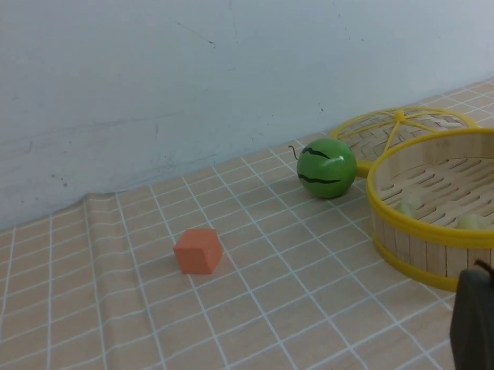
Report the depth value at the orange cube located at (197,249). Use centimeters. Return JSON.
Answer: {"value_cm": 49.9}
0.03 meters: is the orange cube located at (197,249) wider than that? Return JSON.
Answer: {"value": true}
